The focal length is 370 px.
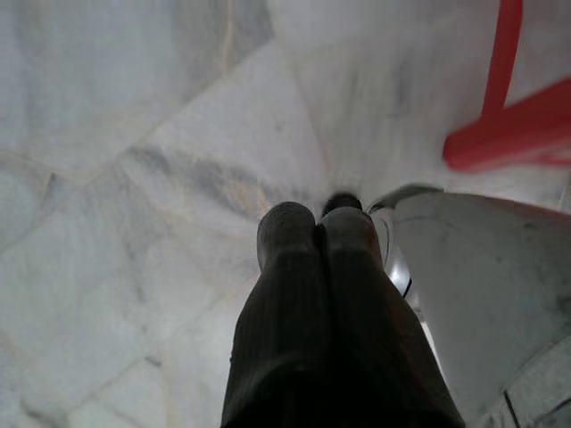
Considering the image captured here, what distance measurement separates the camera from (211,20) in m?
0.616

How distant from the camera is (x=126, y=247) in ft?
2.171

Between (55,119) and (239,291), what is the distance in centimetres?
45.5

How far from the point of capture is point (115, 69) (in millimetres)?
634

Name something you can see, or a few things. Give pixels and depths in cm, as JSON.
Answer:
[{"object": "red stool leg", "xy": [508, 134], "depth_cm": 46.0}]

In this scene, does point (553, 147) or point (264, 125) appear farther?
point (264, 125)

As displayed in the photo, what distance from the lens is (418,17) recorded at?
0.600 metres

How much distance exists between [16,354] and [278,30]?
2.556ft

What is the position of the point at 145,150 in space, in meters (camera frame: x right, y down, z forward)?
(-0.253, -0.114, 0.643)

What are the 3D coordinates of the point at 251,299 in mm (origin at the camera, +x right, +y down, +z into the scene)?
(-7, 16, 69)

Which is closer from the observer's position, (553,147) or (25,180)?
(553,147)

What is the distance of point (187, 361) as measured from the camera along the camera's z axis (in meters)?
0.675

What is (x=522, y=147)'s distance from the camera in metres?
0.443

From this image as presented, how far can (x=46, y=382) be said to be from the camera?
0.697 metres

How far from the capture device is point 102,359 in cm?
68.5

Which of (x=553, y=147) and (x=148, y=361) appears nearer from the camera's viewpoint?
(x=553, y=147)

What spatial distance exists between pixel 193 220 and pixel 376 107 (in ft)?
1.237

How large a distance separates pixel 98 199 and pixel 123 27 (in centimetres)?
30.7
